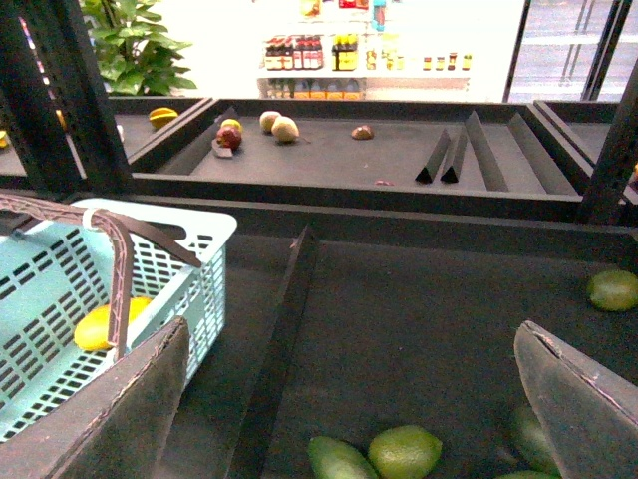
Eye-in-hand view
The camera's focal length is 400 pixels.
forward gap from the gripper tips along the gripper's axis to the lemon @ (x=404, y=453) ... 18 centimeters
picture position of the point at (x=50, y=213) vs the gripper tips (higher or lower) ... higher
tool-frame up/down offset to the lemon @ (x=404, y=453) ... down by 34 centimeters
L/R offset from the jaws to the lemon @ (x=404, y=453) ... right by 8 centimeters
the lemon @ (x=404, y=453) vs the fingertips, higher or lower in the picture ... lower
